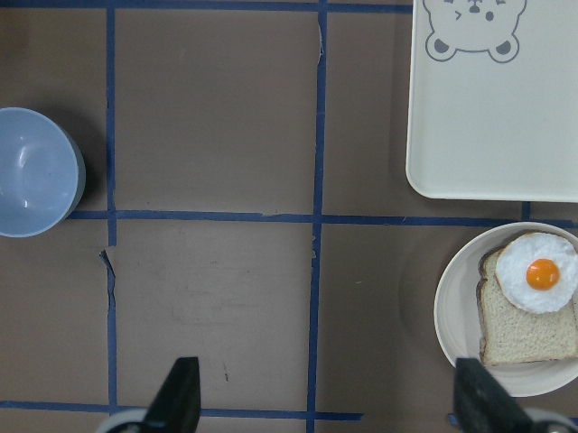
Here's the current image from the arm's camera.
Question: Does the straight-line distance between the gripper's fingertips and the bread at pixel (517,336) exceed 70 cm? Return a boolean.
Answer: false

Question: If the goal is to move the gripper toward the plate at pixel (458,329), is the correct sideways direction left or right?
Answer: right

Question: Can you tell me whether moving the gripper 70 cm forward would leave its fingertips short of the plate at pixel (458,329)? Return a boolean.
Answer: false

